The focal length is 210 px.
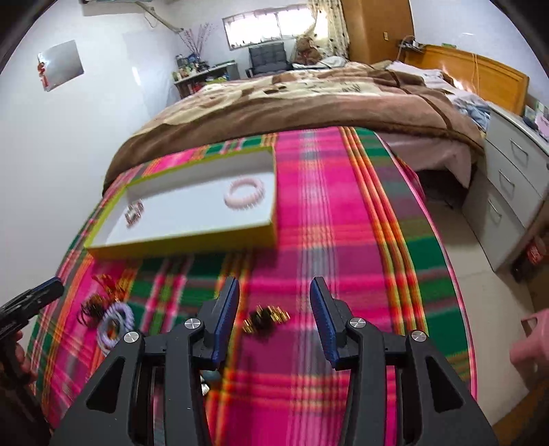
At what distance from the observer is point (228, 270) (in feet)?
0.621

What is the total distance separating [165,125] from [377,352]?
0.995 meters

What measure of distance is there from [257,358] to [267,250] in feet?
0.318

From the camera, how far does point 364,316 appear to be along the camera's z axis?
0.137 meters

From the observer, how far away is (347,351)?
0.067m

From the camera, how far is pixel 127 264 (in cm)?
21.9

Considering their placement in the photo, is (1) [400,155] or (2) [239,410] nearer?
(2) [239,410]

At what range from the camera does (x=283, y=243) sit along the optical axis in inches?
7.79

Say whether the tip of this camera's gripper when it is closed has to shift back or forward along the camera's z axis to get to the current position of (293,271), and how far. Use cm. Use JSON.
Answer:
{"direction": "forward", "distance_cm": 4.7}

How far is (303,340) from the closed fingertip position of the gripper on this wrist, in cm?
4.8

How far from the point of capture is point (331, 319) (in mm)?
79

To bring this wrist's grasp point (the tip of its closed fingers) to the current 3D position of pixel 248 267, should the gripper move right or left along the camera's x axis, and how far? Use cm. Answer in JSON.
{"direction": "left", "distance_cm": 2.3}

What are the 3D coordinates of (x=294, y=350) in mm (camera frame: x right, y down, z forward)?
(15, 85, 132)

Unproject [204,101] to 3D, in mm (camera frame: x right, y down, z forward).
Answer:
(-363, -686, 933)

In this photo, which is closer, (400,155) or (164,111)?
(400,155)

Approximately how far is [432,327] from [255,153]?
0.286 m

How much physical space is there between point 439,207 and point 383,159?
2.808 ft

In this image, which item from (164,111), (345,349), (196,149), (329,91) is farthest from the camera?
(164,111)

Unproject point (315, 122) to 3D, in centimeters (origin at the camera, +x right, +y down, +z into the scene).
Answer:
(13.6, -34.2, 60.1)

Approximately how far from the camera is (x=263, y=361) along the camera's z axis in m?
0.130

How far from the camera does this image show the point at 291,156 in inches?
12.06

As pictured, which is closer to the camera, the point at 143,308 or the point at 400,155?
the point at 143,308

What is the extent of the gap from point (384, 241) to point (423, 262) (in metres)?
0.043

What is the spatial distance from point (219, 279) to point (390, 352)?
0.153 metres

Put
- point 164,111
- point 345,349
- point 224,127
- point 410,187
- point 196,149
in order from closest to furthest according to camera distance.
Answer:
point 345,349
point 410,187
point 196,149
point 224,127
point 164,111

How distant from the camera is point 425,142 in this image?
52.7cm

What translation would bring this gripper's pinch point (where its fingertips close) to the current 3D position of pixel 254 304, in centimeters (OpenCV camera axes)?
(-1.6, 2.3, 3.3)
